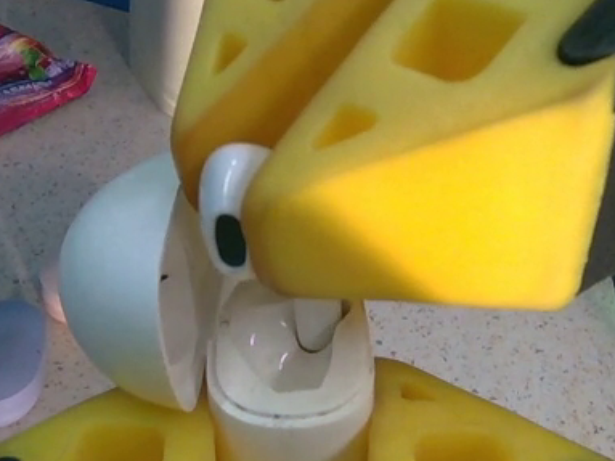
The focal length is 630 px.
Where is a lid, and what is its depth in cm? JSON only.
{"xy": [142, 283], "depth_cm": 6.4}
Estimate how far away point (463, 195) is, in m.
0.059
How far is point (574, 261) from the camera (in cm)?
6.6
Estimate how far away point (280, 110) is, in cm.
7.7
